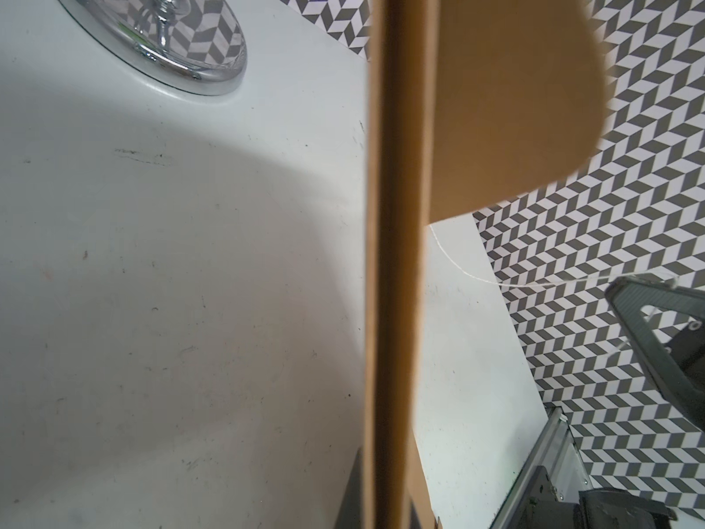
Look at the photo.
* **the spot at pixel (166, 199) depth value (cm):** 23.6
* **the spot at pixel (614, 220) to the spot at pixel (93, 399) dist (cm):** 76.1
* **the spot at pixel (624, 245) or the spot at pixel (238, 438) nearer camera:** spot at pixel (238, 438)
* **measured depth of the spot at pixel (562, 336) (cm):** 62.1
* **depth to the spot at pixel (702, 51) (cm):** 47.1
